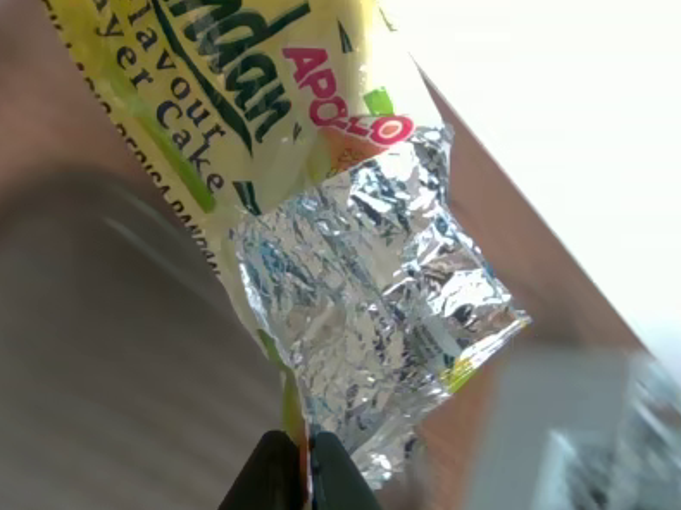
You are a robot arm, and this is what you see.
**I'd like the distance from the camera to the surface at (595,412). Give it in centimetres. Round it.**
38 centimeters.

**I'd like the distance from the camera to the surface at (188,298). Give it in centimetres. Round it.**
28 centimeters.

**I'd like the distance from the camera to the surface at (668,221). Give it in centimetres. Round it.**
45 centimeters.

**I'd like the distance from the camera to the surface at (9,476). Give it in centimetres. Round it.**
22 centimeters.

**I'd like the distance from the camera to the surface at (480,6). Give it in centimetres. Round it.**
37 centimeters.

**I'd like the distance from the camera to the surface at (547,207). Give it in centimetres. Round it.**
49 centimeters.

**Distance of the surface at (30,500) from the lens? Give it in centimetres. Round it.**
It's roughly 22 centimeters from the lens.

